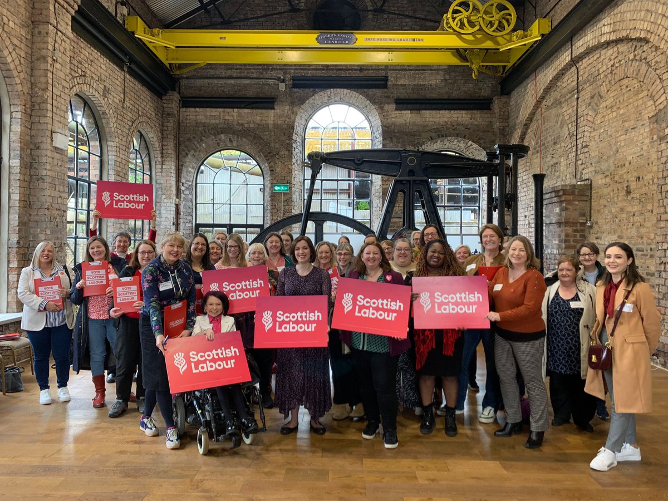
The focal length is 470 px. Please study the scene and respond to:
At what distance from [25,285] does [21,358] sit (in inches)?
82.9

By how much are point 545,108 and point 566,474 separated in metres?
8.20

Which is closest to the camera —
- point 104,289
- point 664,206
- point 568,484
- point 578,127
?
point 568,484

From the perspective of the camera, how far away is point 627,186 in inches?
261

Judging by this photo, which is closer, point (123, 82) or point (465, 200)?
point (123, 82)

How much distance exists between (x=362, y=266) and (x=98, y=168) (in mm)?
7164

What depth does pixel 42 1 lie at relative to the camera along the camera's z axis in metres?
6.25

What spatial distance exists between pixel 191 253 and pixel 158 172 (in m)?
7.90

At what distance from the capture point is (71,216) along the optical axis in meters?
7.94

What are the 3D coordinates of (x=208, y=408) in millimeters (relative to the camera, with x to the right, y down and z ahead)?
(-895, 1125, 3336)

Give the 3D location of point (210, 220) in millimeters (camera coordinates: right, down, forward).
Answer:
(-3287, -790, 12414)

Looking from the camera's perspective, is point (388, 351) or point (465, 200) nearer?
point (388, 351)

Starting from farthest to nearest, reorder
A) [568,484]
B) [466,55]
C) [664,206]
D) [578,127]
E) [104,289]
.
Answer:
[466,55]
[578,127]
[664,206]
[104,289]
[568,484]

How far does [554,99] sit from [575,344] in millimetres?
6864

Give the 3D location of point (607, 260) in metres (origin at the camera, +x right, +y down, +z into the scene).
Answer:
(1.77, 0.07, 3.02)

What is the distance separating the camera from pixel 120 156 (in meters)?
9.05

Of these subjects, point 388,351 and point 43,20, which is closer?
point 388,351

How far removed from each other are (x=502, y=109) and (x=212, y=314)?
1003 cm

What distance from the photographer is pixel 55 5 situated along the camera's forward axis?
6445 millimetres

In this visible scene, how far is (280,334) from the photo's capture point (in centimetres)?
337

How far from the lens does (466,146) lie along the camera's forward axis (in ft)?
38.5

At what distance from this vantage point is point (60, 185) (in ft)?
21.8

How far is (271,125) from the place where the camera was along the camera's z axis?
11.7m
